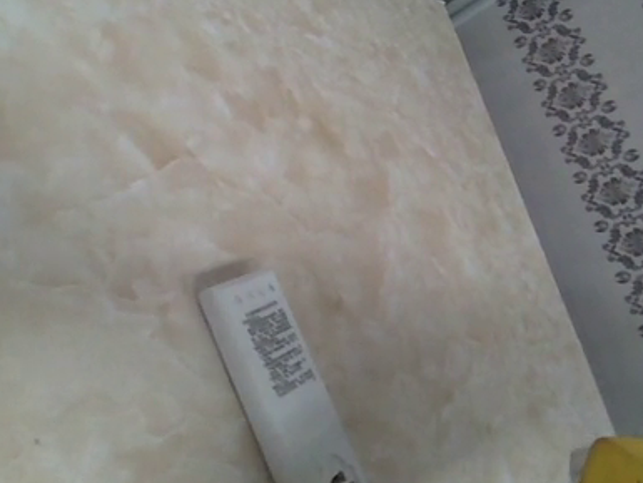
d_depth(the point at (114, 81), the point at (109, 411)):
2.7 inches.
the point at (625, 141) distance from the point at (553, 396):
12.3 inches.
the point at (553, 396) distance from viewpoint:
23.4 inches.
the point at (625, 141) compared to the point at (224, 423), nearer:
The point at (224, 423).
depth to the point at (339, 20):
22.0 inches.
